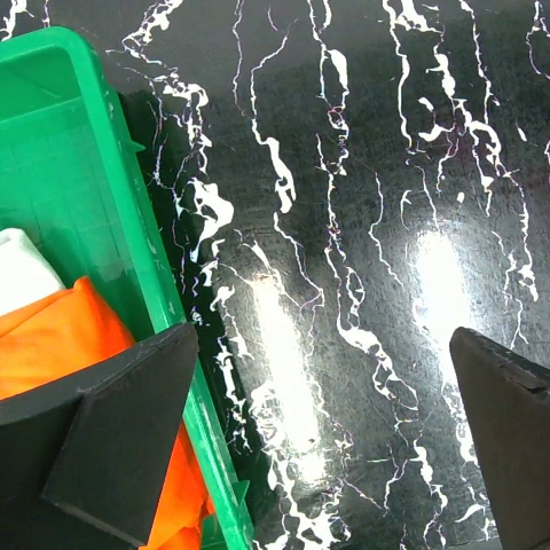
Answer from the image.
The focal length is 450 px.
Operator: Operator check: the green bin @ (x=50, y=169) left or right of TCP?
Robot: left
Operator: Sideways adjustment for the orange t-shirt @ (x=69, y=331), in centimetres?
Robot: left by 15.7 centimetres
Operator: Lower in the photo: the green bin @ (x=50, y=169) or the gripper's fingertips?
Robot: the gripper's fingertips
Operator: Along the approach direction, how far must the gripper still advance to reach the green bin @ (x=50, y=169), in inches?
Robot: approximately 7.0 inches
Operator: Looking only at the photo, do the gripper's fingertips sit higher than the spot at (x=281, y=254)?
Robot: no
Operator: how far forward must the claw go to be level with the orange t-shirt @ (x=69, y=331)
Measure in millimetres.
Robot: approximately 68 millimetres
